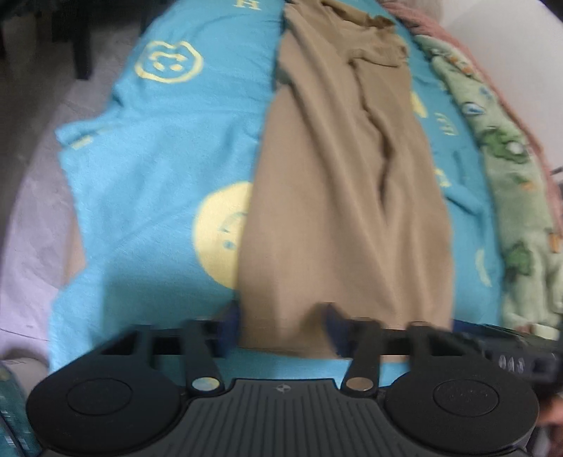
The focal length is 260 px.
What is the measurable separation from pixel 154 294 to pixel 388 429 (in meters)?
0.137

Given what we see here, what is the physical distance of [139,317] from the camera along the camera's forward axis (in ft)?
0.431

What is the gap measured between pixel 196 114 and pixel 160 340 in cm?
16.7

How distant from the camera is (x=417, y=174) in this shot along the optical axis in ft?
0.833

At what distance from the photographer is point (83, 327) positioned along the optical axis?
11.4 centimetres

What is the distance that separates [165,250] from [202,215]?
32 millimetres

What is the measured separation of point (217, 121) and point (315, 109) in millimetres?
79

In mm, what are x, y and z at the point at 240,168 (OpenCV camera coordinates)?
(-31, -55, 178)

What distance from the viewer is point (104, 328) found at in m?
0.120

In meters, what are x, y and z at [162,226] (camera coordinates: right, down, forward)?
(-0.074, -0.012, 0.149)

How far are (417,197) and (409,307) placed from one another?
0.115m

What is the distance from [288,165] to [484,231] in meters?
0.413

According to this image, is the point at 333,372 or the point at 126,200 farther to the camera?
the point at 333,372

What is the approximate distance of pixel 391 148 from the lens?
9.61 inches

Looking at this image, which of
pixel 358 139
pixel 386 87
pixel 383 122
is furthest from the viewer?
pixel 386 87

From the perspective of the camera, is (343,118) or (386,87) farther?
(386,87)

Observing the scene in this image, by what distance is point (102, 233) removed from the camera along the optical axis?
13.4 cm

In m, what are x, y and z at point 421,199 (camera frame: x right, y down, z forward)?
(0.142, -0.048, 0.244)

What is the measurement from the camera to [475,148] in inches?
20.60

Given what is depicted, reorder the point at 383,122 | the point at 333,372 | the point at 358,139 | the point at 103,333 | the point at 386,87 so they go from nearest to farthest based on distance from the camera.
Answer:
the point at 103,333, the point at 333,372, the point at 358,139, the point at 383,122, the point at 386,87

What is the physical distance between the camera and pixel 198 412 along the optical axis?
0.049m

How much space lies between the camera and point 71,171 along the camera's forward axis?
0.131m

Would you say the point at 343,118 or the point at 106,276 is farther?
the point at 343,118
